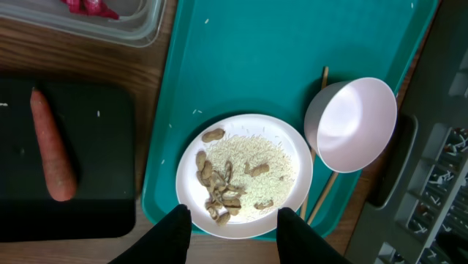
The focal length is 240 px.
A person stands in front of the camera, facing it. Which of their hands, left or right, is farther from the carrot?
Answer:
Left.
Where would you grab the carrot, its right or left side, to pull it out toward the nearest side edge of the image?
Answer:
Left.
